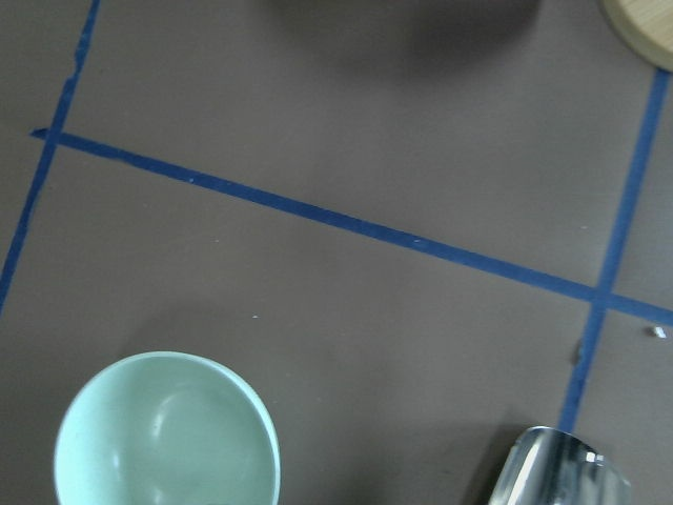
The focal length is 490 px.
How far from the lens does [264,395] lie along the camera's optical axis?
30.5 centimetres

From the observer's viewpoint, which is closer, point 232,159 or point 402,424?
point 402,424

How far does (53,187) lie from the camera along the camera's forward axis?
0.330 m

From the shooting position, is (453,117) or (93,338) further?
(93,338)

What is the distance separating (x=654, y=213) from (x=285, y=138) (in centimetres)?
22.4

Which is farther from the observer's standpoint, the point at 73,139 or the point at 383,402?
the point at 73,139

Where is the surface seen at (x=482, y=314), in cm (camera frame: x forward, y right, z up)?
(29.0, 8.6, -3.8)

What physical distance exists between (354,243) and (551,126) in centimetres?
13.6

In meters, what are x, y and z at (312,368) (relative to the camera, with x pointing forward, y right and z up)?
(0.302, -0.016, -0.073)

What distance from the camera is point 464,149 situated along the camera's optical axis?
29.5 centimetres

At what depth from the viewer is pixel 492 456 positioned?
0.286 meters

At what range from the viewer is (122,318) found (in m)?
0.320

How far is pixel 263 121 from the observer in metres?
0.312

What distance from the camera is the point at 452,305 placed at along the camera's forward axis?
0.959 ft

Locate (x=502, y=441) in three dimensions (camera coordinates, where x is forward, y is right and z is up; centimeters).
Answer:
(28.5, 9.6, -11.2)

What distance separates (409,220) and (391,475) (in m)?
0.154

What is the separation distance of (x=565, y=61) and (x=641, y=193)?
3.53 inches

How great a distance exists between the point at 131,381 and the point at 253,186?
143 millimetres

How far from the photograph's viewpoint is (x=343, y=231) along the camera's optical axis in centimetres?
30.3

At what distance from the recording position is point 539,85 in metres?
0.291

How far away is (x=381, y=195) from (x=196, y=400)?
0.568ft
